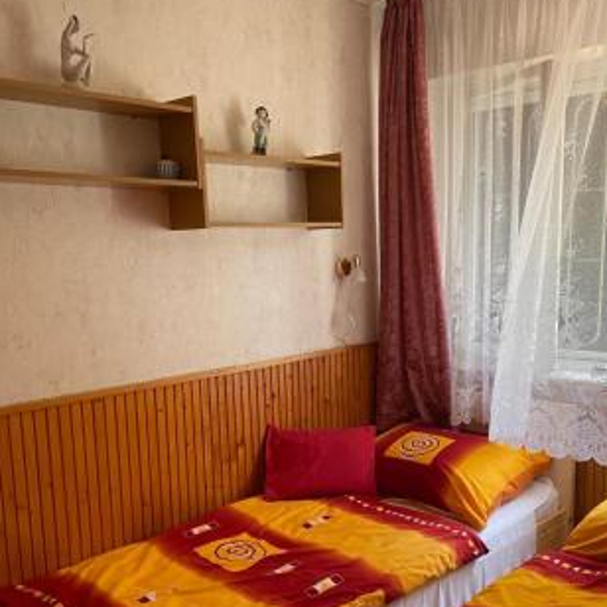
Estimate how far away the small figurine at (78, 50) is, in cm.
229.3
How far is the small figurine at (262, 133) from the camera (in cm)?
288.7
